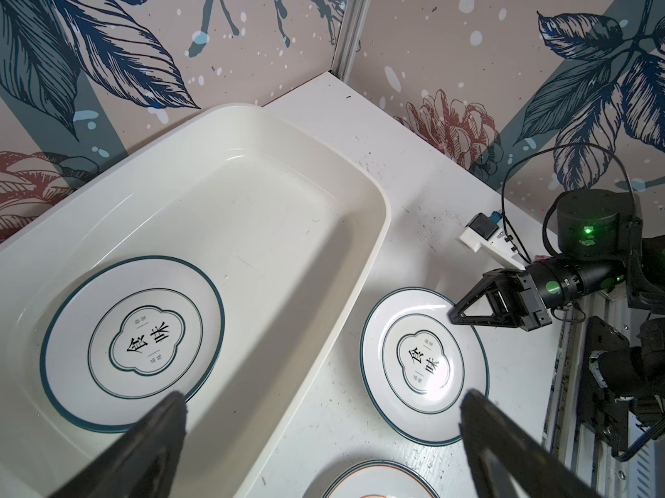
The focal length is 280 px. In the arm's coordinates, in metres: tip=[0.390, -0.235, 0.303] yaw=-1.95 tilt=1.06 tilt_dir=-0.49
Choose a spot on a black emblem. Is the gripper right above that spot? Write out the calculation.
Black emblem: pixel (134, 342)
Spot straight below the gripper: (277, 429)
Error right in the picture: about -0.164 m
Error up in the picture: about 0.083 m
Picture right, in the arm's axes = (cos(yaw), sin(yaw)) = (cos(-1.95), sin(-1.95)) = (-0.370, -0.929)
Picture up, in the arm's axes = (-sin(yaw), cos(yaw)) = (0.929, -0.370)
Move = error right * picture right + error up * picture up = -0.164 * (-0.370, -0.929) + 0.083 * (0.929, -0.370) = (0.138, 0.122) m
Goal = tip + move = (0.390, -0.235) + (0.138, 0.122) = (0.528, -0.113) m
Length of the move = sqrt(0.138^2 + 0.122^2) = 0.184 m
Lined up (within 0.02 m)? 0.184 >= 0.02, so no
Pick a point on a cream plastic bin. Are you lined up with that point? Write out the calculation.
Cream plastic bin: pixel (271, 206)
Spot straight below the gripper: (277, 429)
Error right in the picture: about -0.028 m
Error up in the picture: about 0.302 m
Picture right, in the arm's axes = (cos(yaw), sin(yaw)) = (cos(-1.95), sin(-1.95)) = (-0.370, -0.929)
Picture up, in the arm's axes = (-sin(yaw), cos(yaw)) = (0.929, -0.370)
Move = error right * picture right + error up * picture up = -0.028 * (-0.370, -0.929) + 0.302 * (0.929, -0.370) = (0.291, -0.086) m
Goal = tip + move = (0.390, -0.235) + (0.291, -0.086) = (0.681, -0.321) m
Length of the move = sqrt(0.291^2 + (-0.086)^2) = 0.303 m
Lined up (within 0.02 m)? 0.303 >= 0.02, so no
